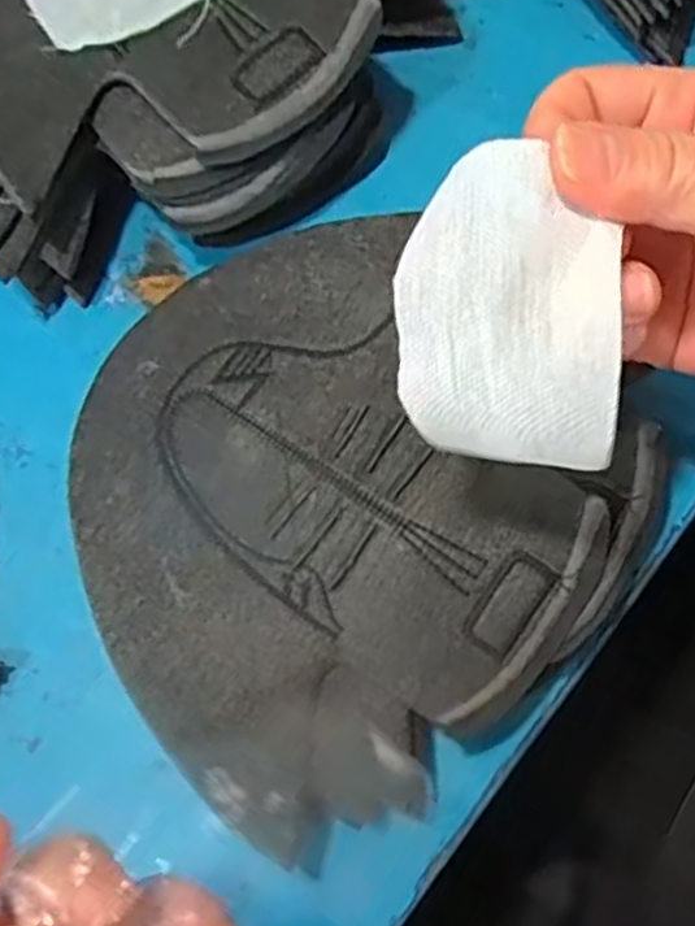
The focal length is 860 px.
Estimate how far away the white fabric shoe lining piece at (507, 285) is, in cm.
21.2
